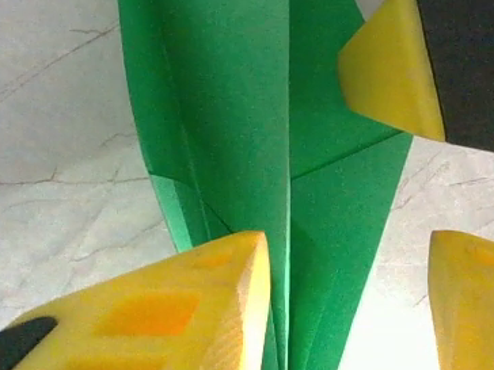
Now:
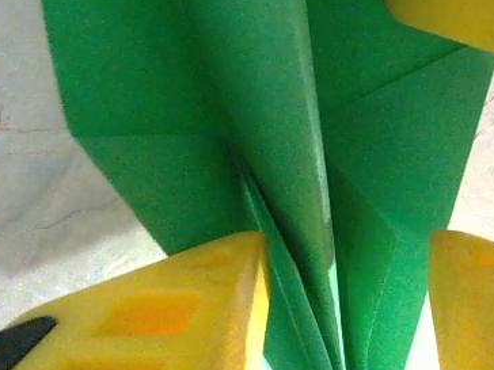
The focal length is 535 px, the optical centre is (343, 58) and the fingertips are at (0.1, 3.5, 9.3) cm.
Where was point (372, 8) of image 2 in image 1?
[332, 105]
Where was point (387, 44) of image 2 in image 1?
[340, 131]
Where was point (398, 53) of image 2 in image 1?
[347, 138]
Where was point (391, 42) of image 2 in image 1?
[343, 130]
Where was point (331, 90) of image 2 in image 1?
[295, 164]
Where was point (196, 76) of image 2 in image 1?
[203, 145]
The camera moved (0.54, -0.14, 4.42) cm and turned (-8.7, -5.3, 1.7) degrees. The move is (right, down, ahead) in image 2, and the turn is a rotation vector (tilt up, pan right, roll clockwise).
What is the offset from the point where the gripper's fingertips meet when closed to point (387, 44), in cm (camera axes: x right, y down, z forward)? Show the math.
Match in image 1: (340, 131)
Lens distortion: small
With the camera's turn undone = (340, 131) rotated by (8.7, 5.3, -1.7) degrees = (390, 49)
Parallax in y = 49 - 44 = 5 px, too small to triangulate
Depth ~ 12.5 cm
Right of the camera = (x - centre x) * depth / focal length = (387 - 343) * 12.5 / 535 = 1.0 cm
Down from the camera = (y - centre y) * depth / focal length = (44 - 58) * 12.5 / 535 = -0.3 cm
From the fingertips = (right, down, depth) - fingertips = (1.0, -0.3, 12.5) - (0.1, 3.5, 9.3) = (0.9, -3.8, 3.2) cm
Between the fingers? no
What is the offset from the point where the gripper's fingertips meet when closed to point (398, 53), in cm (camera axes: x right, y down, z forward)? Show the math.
Match in image 1: (347, 138)
Lens distortion: small
With the camera's turn undone = (347, 138) rotated by (8.7, 5.3, -1.7) degrees = (398, 55)
Parallax in y = 55 - 53 = 2 px, too small to triangulate
Depth ~ 12.6 cm
Right of the camera = (x - centre x) * depth / focal length = (398 - 343) * 12.6 / 535 = 1.3 cm
Down from the camera = (y - centre y) * depth / focal length = (53 - 58) * 12.6 / 535 = -0.1 cm
From the fingertips = (right, down, depth) - fingertips = (1.3, -0.1, 12.6) - (0.1, 3.5, 9.3) = (1.2, -3.6, 3.3) cm
Between the fingers? no
